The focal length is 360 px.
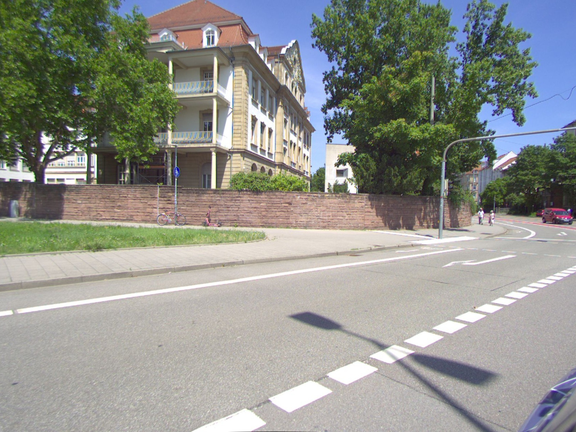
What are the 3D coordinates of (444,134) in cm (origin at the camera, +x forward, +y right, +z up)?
(2275, 980, 493)

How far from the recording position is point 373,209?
2376cm

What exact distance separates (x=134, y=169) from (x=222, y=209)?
16.6m

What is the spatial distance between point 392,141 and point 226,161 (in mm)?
15869

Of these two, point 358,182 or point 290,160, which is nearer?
point 358,182

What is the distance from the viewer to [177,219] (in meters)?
20.8

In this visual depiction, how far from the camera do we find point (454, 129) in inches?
839

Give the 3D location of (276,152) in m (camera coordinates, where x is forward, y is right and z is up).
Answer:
(44.14, -1.44, 7.57)

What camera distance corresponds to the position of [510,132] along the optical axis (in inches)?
728

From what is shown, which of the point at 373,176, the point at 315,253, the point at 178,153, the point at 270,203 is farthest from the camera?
the point at 178,153

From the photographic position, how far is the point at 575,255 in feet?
42.4

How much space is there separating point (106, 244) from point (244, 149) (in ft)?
78.7

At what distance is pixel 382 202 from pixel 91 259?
62.6ft

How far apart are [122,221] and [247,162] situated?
50.2 ft

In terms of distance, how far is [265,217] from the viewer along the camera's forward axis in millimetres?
21720

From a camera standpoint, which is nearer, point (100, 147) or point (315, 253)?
point (315, 253)

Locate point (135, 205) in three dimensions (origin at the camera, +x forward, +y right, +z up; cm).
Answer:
(2155, -933, 63)

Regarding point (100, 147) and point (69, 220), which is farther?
point (100, 147)

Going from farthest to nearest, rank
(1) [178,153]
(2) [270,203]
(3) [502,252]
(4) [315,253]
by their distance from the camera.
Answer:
(1) [178,153] → (2) [270,203] → (3) [502,252] → (4) [315,253]

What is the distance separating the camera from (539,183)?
79019 millimetres

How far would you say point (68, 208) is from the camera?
2250cm

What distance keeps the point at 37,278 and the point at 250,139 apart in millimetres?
29898

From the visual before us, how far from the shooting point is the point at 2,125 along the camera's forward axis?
21523 millimetres
